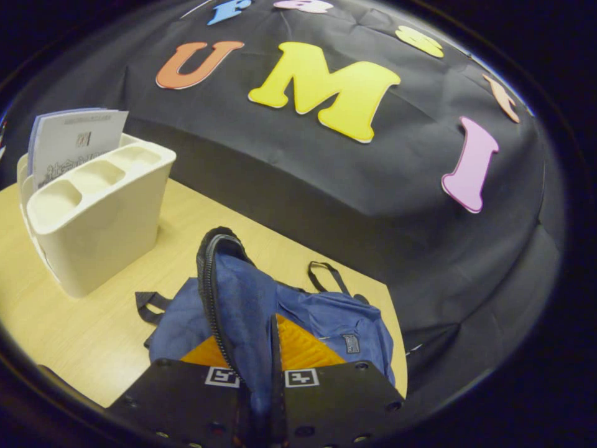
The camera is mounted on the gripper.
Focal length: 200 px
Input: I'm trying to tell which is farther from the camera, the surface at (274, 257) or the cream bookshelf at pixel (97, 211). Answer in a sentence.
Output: The surface at (274, 257) is the farther one.
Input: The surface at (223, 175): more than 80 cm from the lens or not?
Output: no
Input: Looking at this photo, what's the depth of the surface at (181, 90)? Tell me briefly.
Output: 41.4 cm.
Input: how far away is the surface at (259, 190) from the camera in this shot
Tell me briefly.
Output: Estimated at 51.9 cm.
